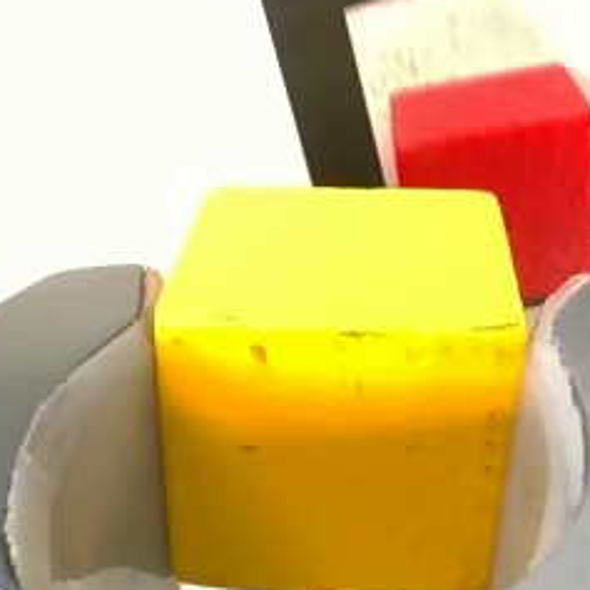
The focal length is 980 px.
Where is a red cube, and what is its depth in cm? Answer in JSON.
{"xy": [511, 135], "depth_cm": 20.1}
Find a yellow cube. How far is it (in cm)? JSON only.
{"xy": [369, 451], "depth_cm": 10.4}
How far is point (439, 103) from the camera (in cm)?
22.4
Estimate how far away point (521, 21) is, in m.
0.224
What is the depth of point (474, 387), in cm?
9.8
